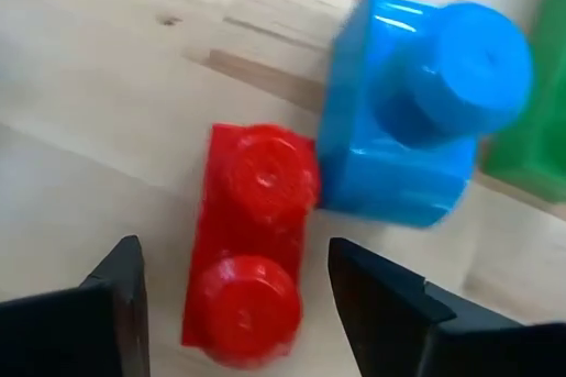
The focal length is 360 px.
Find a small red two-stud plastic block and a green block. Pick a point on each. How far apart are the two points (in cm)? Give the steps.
Small red two-stud plastic block: pixel (251, 244), depth ≈ 8.9 cm
Green block: pixel (544, 113), depth ≈ 10.9 cm
Offset across the image ≈ 9.8 cm
Depth offset = 10.9 - 8.9 = 2.0 cm
Straight-line distance = sqrt(offset across the image^2 + depth offset^2) = sqrt(9.8^2 + 2.0^2) = 10.0 cm
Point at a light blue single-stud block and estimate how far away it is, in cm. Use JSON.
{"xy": [423, 108], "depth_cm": 7.3}
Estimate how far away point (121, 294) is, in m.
0.064
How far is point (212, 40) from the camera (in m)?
0.121
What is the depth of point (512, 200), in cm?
12.5
